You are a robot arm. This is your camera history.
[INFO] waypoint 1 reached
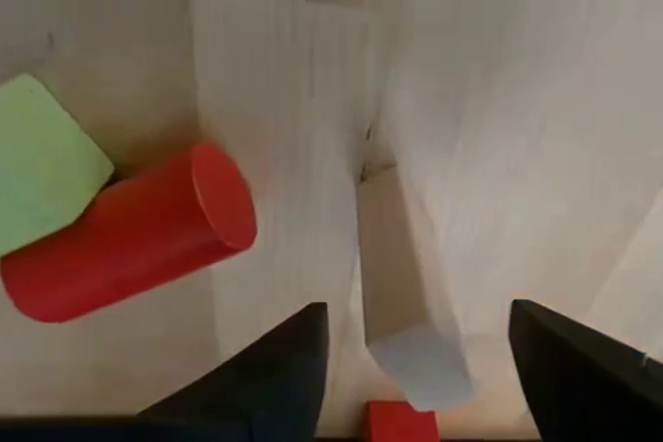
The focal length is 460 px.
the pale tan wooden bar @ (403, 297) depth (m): 0.090
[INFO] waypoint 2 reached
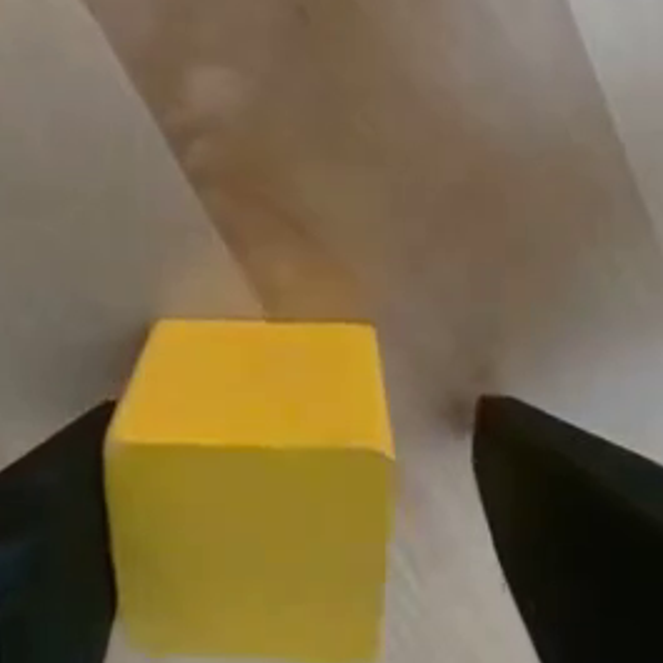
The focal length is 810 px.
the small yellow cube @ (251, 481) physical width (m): 0.030
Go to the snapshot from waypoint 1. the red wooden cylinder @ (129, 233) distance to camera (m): 0.107
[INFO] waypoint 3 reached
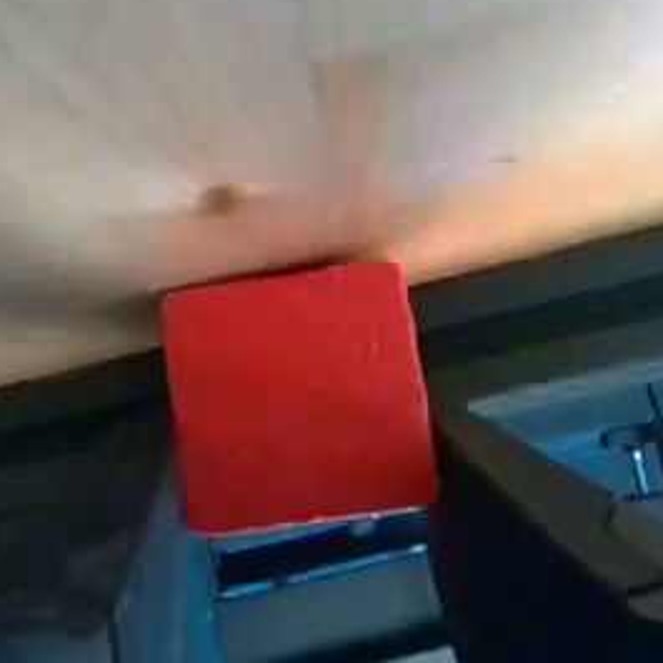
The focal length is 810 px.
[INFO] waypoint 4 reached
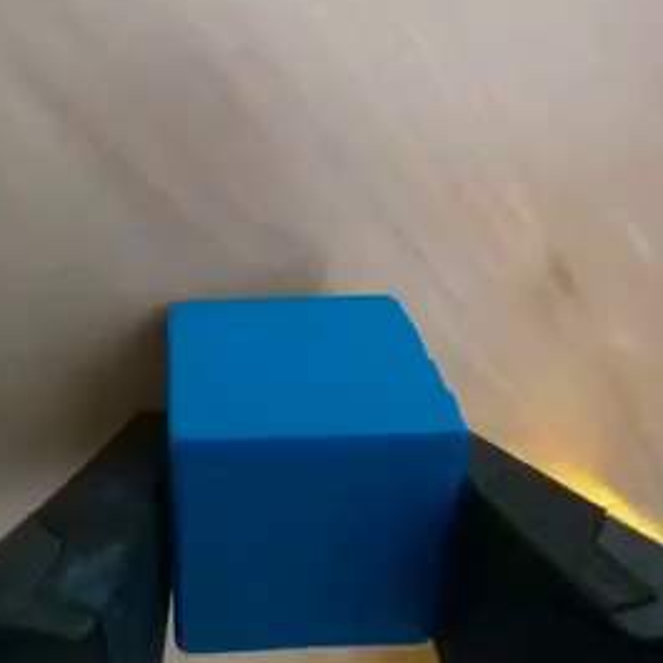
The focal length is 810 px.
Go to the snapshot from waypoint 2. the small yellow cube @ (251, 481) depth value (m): 0.082
